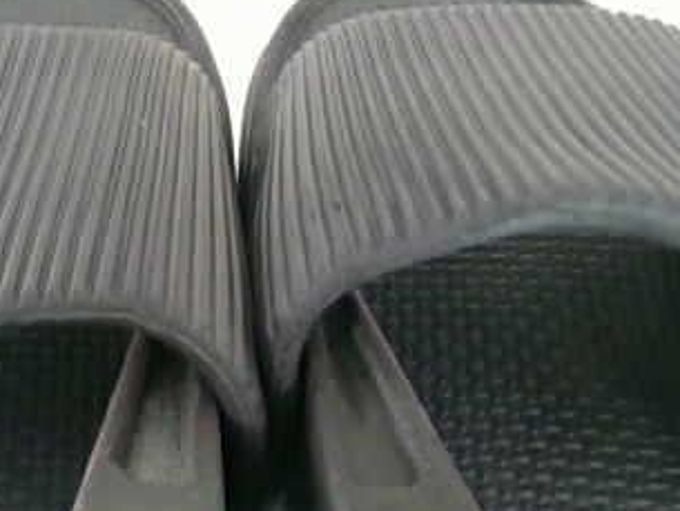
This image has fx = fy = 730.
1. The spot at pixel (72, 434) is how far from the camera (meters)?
Estimated at 0.101m.
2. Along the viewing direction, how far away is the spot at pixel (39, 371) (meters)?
The depth is 0.105m.
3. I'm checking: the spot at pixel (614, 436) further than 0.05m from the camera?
yes
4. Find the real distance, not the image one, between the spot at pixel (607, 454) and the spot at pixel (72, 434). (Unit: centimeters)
It's about 7.7cm.
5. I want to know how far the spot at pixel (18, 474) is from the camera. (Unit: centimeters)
Close to 9.6cm.
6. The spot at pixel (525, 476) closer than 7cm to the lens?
no
